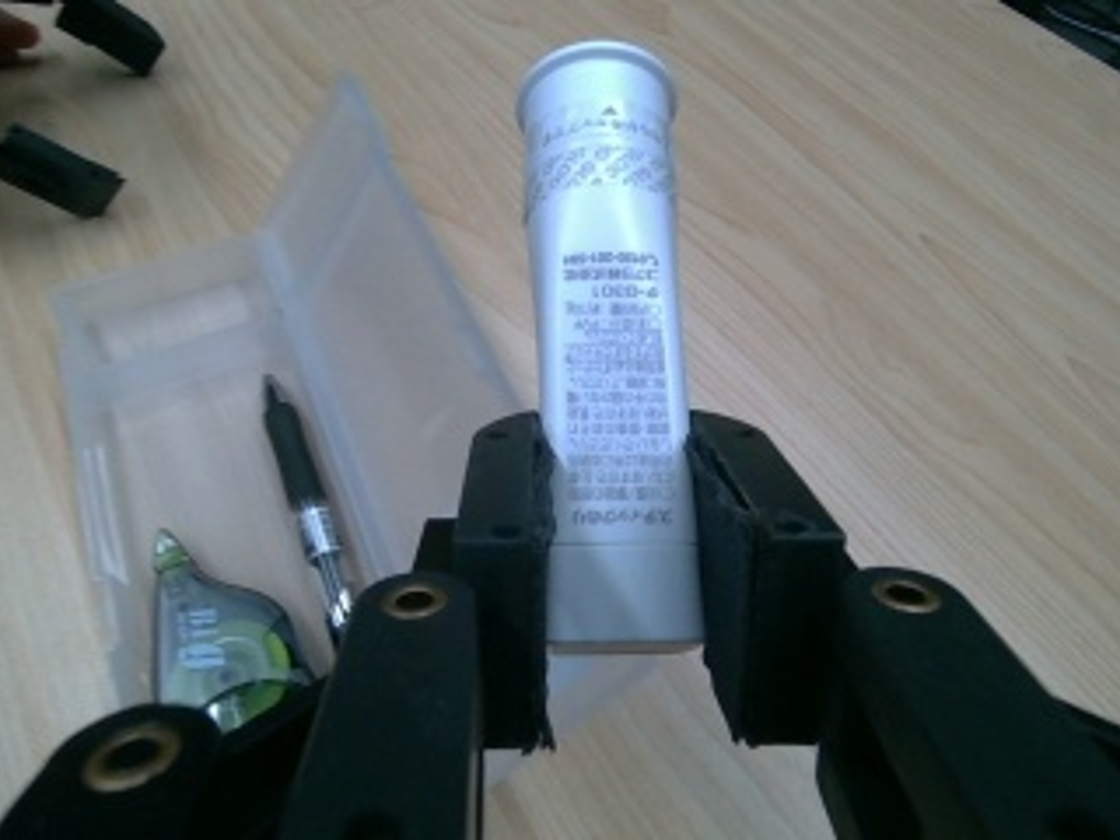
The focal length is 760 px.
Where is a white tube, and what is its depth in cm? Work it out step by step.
Location: (603, 278)
Endpoints: (542, 351), (681, 343)
Size in the image = √((681 − 542)² + (351 − 343)²) = 139 px
Real size ≈ 1.8 cm
Depth = focal length × real size ÷ size in the image = 760 × 1.8 ÷ 139 = 9.8 cm
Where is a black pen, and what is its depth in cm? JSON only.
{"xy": [285, 425], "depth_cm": 24.6}
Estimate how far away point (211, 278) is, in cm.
29.0
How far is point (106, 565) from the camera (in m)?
0.229
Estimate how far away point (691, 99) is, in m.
0.362
